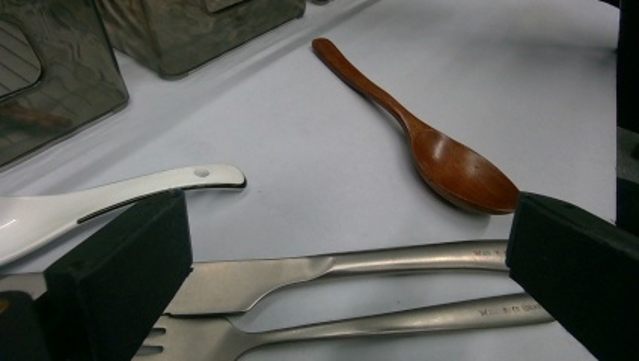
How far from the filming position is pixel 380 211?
16.3cm

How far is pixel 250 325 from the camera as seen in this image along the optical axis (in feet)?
0.395

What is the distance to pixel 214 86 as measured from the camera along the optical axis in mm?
210

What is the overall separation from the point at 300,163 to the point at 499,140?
0.134 m

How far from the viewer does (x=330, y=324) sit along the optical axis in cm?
12.2

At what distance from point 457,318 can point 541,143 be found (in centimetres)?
15.1

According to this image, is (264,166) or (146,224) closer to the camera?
(146,224)

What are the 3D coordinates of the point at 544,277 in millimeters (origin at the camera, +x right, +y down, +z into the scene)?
(50, 21, 71)

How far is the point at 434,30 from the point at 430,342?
0.918 ft

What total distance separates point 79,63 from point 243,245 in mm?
118

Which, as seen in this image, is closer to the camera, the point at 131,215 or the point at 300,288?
the point at 131,215

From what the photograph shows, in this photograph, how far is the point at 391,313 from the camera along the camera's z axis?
0.421 feet

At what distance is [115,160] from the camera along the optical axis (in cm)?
16.2

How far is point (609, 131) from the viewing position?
23.7 cm

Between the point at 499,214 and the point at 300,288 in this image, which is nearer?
the point at 300,288

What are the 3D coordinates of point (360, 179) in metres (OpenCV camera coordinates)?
(0.022, 0.000, 0.175)

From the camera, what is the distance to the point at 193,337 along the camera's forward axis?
4.49 inches
